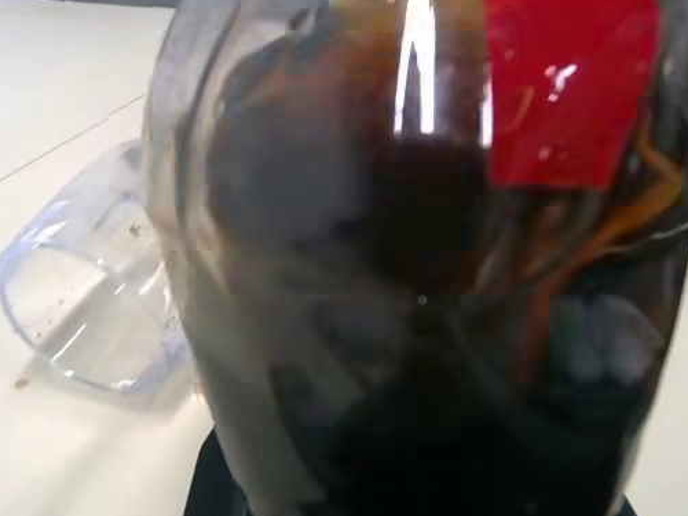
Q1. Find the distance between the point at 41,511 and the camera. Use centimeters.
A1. approximately 14.3 centimeters

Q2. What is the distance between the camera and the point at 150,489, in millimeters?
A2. approximately 150 millimeters

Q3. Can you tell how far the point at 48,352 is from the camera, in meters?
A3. approximately 0.189 meters

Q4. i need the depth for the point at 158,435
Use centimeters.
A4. approximately 16.6 centimeters

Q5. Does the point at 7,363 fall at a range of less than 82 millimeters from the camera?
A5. nope

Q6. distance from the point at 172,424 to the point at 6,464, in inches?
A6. approximately 1.9 inches

